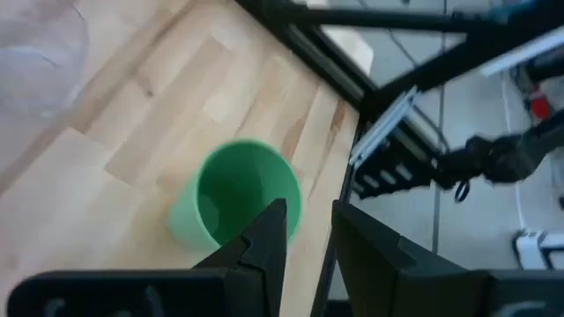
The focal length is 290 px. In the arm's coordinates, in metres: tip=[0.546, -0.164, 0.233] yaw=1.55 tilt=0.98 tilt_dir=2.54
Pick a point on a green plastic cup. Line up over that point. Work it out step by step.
Green plastic cup: pixel (236, 204)
Where the gripper would land: (152, 255)
Offset right in the picture ~ 0.066 m
Offset up in the picture ~ 0.052 m
Picture right, in the arm's axes = (cos(yaw), sin(yaw)) = (cos(1.55), sin(1.55)) = (0.021, 1.000)
Picture up, in the arm's axes = (-sin(yaw), cos(yaw)) = (-1.000, 0.021)
Move = offset right * picture right + offset up * picture up = 0.066 * (0.021, 1.000) + 0.052 * (-1.000, 0.021) = (-0.051, 0.067) m
Target = tip + move = (0.546, -0.164) + (-0.051, 0.067) = (0.495, -0.097) m
Distance to move = sqrt((-0.051)**2 + 0.067**2) = 0.084 m
Lined up already (within 0.02 m)? 0.084 >= 0.02, so no
